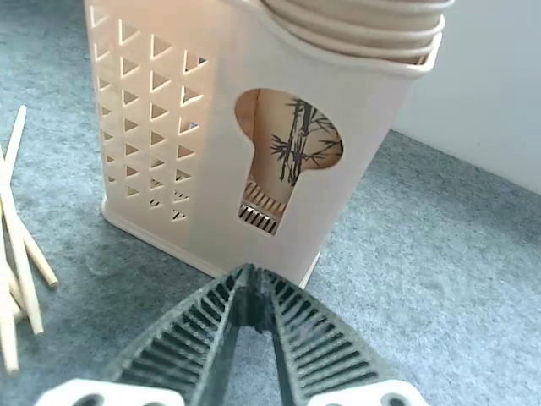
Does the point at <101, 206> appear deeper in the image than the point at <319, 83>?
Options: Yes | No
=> Yes
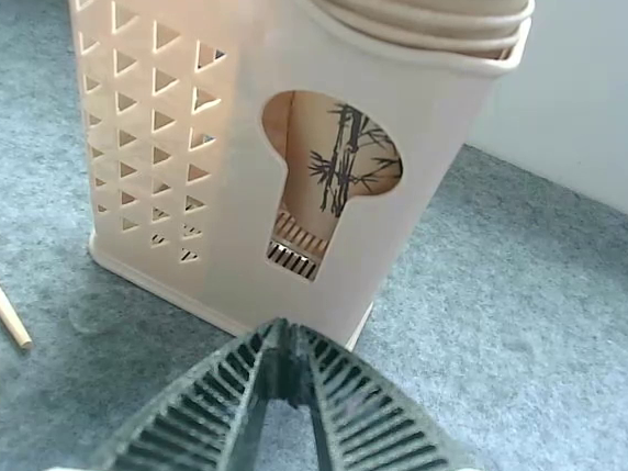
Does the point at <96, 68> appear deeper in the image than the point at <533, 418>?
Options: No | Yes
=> No
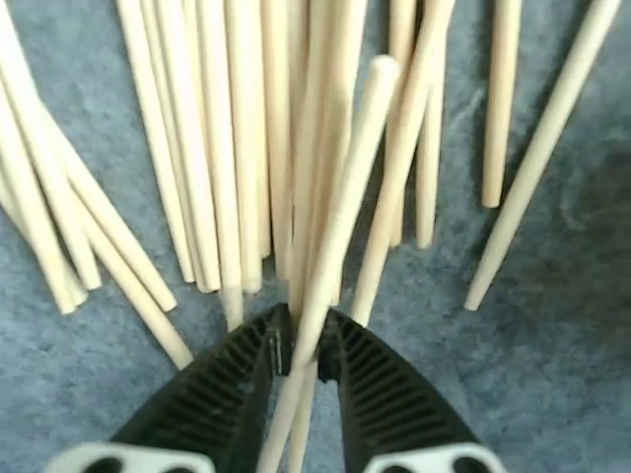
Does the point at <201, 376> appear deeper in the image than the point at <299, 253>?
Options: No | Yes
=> No
